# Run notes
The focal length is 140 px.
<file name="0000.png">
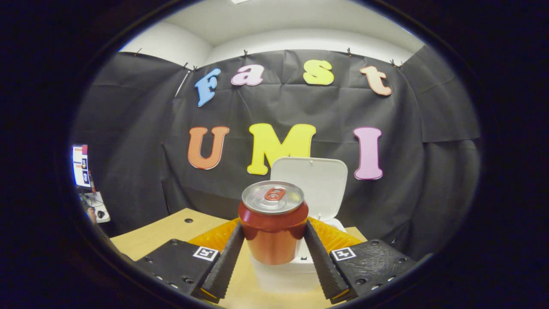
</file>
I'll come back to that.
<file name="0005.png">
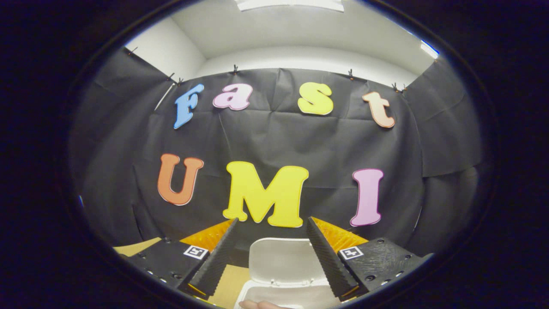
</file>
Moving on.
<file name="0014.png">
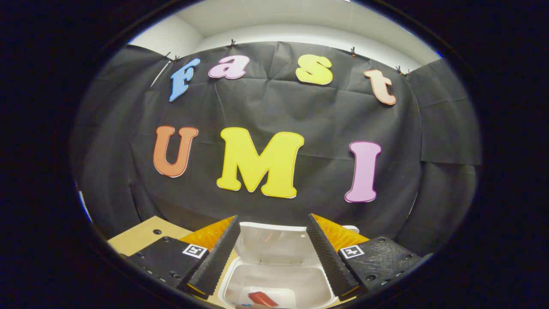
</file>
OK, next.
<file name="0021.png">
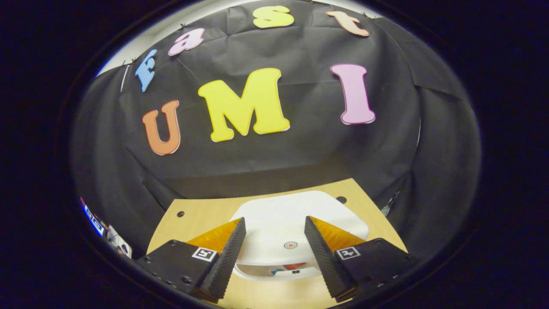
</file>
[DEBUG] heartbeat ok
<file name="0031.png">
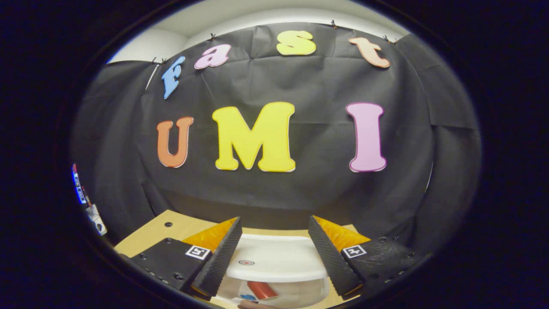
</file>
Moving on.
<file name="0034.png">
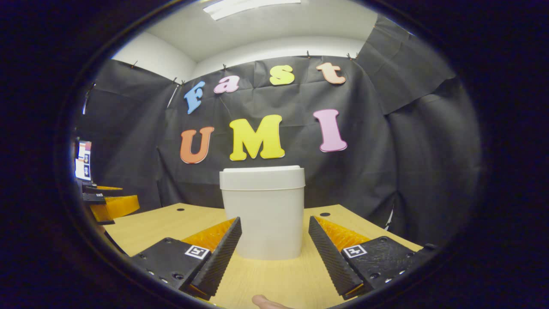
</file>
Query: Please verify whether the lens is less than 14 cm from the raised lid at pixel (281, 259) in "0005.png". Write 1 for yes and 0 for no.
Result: 0
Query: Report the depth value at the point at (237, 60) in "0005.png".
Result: ~86.7 cm
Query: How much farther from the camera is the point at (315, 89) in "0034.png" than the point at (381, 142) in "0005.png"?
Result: 28.0 cm
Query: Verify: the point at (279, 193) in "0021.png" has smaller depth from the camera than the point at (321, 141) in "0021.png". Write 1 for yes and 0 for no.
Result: 0
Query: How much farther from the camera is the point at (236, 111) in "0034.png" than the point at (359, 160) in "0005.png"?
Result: 34.3 cm
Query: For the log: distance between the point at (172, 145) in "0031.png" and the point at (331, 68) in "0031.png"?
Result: ~89.4 cm
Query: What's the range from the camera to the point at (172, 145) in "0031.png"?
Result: ~58.6 cm
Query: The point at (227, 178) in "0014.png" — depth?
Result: ~56.1 cm
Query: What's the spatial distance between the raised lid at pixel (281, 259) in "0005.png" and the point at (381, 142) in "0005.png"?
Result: ~70.0 cm
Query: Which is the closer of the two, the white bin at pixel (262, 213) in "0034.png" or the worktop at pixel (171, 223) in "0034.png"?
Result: the white bin
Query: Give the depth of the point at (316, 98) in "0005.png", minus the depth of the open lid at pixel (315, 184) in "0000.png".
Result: 30.8 cm
